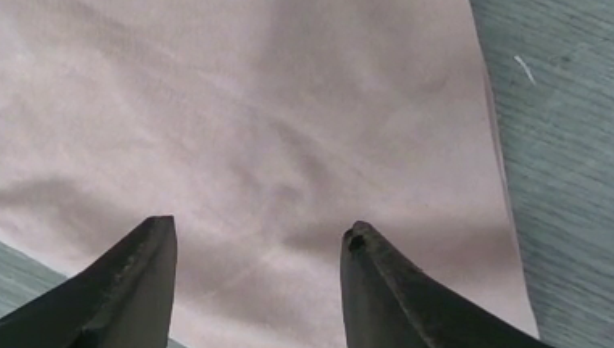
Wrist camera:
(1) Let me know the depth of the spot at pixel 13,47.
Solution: 21.4 cm
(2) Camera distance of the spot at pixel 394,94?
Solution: 20.4 cm
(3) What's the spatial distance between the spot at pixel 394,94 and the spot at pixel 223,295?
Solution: 9.3 cm
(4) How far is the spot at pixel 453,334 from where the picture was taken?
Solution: 8.6 cm
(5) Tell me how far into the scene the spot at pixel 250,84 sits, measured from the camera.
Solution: 20.9 cm
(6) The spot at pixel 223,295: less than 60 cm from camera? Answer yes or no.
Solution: yes
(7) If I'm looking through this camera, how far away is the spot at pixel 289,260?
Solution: 23.1 cm
